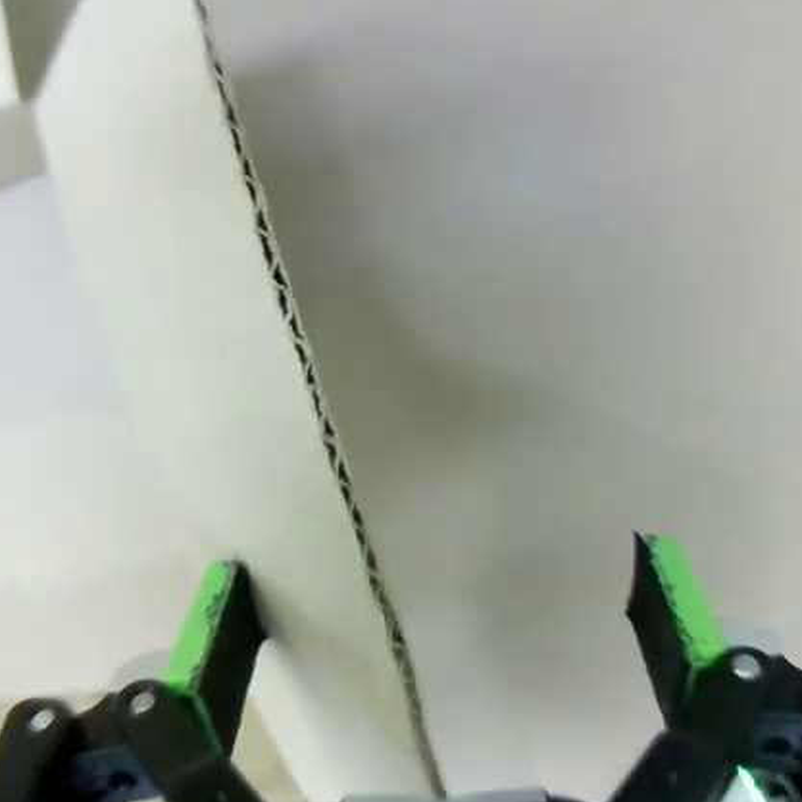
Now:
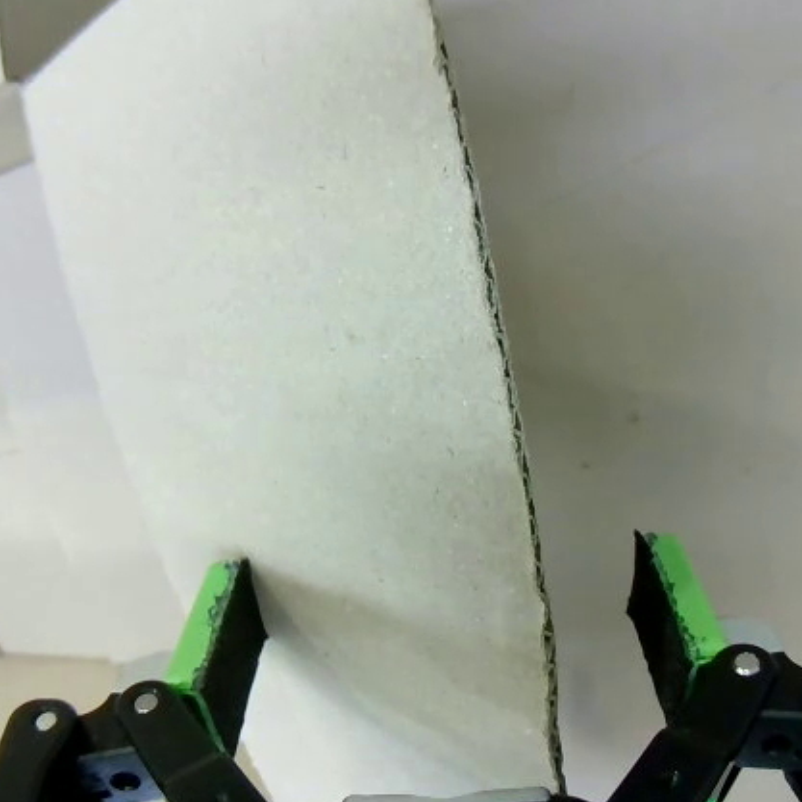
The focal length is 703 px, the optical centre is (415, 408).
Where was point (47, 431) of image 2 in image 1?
[1, 465]
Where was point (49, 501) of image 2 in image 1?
[5, 536]
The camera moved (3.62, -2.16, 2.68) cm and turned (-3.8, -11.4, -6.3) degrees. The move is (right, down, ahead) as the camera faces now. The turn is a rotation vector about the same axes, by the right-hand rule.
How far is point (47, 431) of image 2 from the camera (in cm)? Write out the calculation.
Same point in image 1: (1, 465)
Lens distortion: too large to triangulate
Depth ≈ 28.7 cm
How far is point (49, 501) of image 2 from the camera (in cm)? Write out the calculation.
Same point in image 1: (5, 536)
Lens distortion: too large to triangulate
Depth ≈ 30.1 cm
